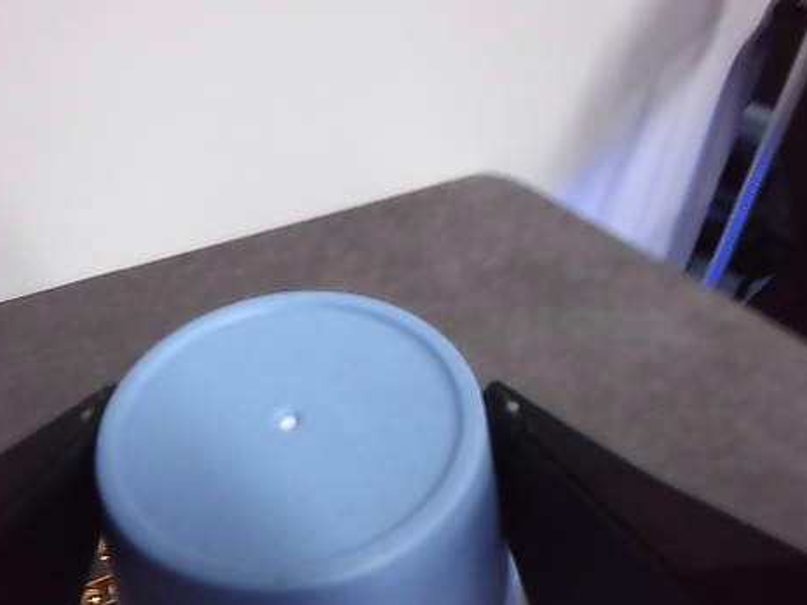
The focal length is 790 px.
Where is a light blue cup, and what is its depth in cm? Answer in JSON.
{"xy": [297, 487], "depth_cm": 9.9}
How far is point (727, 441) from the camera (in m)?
0.699
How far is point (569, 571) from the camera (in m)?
0.101
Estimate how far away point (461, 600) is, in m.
0.099
